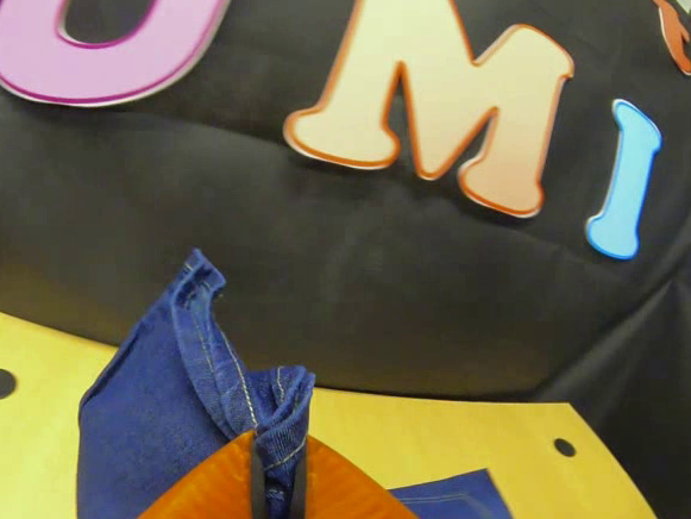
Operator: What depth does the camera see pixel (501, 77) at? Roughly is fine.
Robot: 15 inches
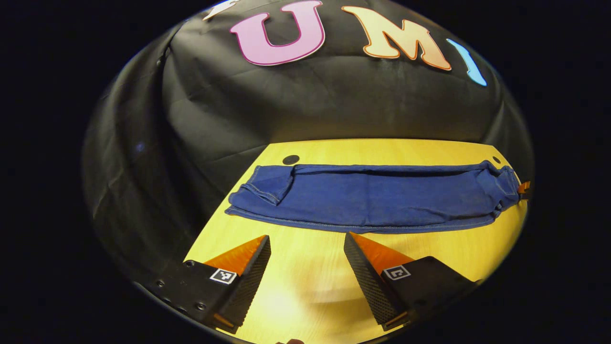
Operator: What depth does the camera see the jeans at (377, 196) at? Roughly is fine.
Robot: 11 inches
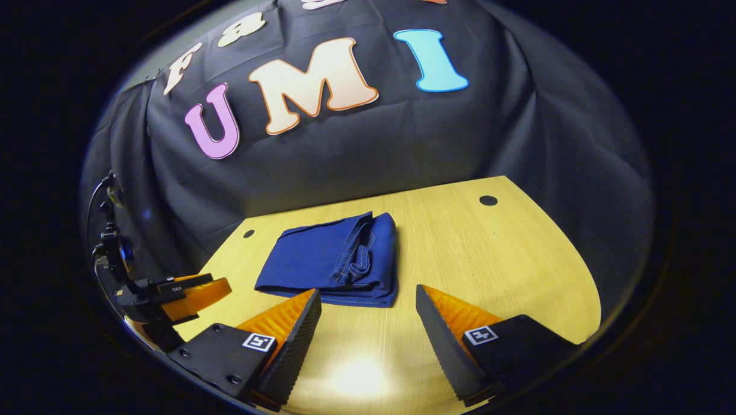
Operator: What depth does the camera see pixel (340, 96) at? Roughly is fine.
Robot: 18 inches
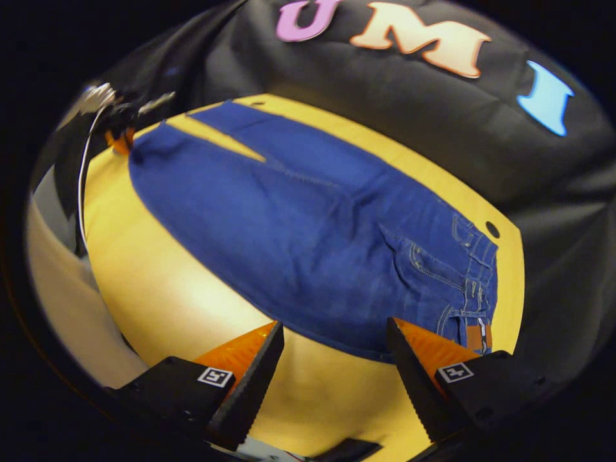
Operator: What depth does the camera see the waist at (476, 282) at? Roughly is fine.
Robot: 9 inches
